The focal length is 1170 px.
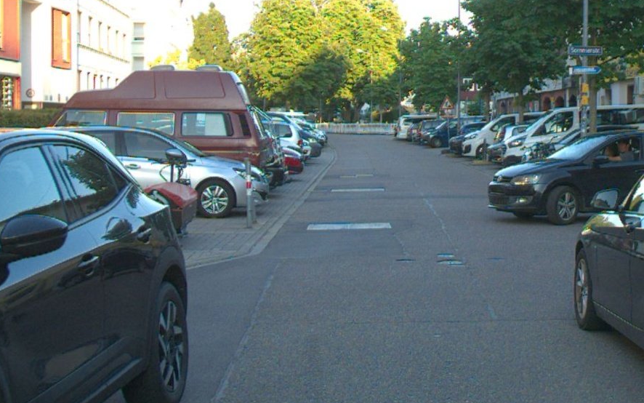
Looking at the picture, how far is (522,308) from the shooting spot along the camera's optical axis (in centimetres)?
983

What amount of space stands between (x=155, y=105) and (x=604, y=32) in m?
14.0

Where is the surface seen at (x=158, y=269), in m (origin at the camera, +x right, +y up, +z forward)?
(-0.82, -0.33, 6.12)

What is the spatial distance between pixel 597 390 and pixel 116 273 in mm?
2939

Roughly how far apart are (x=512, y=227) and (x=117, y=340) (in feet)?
40.8

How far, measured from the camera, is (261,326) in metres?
9.20

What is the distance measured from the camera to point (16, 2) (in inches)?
2078

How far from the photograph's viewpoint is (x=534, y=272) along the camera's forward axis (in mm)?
12058

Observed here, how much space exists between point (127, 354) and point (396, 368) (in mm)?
2361

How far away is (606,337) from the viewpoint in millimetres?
8580

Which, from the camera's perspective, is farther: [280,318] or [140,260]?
[280,318]

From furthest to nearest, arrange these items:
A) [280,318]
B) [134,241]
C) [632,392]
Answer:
[280,318], [632,392], [134,241]

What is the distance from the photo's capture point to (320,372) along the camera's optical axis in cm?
752

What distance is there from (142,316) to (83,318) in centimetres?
79

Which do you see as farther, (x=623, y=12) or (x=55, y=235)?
(x=623, y=12)

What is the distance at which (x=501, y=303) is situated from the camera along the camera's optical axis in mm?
10069

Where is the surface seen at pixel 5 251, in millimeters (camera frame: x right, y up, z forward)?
(-1223, -179, 4728)

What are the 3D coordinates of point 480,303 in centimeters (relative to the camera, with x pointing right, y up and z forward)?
(137, -85, 1016)

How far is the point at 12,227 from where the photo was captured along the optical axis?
484 cm

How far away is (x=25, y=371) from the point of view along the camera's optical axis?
4585mm

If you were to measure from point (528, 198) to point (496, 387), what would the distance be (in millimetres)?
11291

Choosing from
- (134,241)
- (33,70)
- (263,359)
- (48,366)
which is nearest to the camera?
(48,366)

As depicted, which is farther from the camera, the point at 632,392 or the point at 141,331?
the point at 632,392
